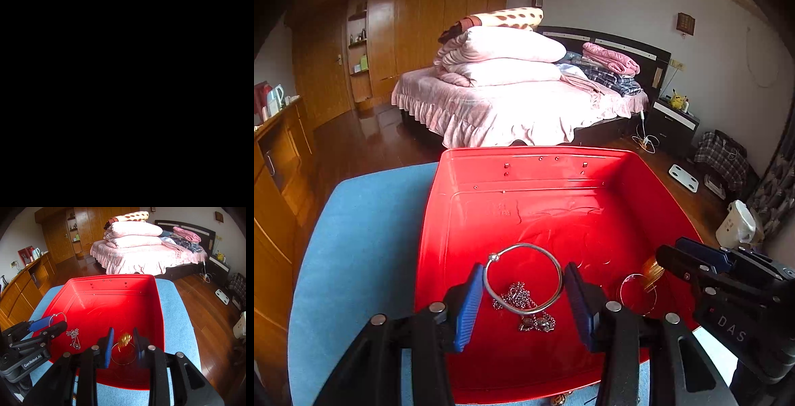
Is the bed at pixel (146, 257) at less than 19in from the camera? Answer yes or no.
no
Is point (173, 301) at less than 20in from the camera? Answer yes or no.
yes
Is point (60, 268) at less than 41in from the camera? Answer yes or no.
no
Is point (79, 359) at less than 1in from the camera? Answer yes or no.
no
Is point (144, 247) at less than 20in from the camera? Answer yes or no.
no
